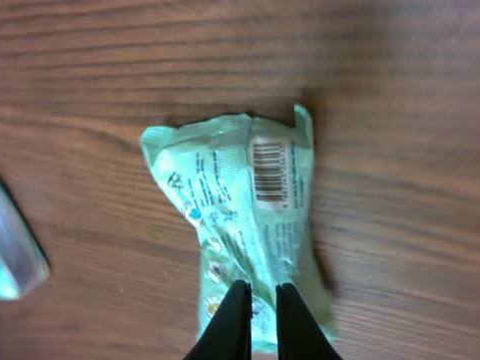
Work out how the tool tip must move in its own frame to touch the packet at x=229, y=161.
1.7 cm left, 2.4 cm up, 4.8 cm forward
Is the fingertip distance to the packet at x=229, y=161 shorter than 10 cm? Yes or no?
Yes
